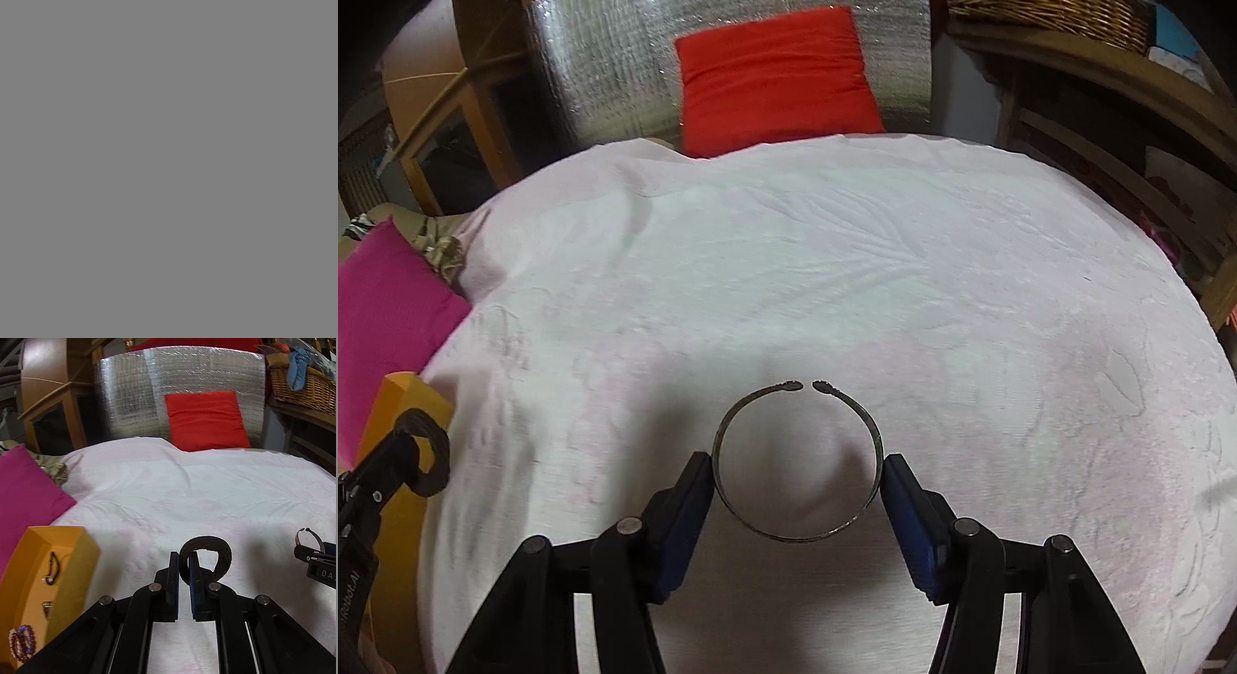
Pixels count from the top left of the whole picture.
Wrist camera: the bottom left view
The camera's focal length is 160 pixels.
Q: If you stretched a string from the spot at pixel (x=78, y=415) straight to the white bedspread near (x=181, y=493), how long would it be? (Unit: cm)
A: 73.2 centimeters
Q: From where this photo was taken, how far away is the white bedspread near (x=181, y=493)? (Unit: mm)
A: 363 millimeters
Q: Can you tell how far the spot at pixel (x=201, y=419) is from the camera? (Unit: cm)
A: 69.2 centimeters
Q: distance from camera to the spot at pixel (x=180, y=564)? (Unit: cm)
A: 11.7 centimeters
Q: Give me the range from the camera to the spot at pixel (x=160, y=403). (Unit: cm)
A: 78.8 centimeters
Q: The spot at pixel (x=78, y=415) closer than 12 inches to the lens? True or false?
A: false
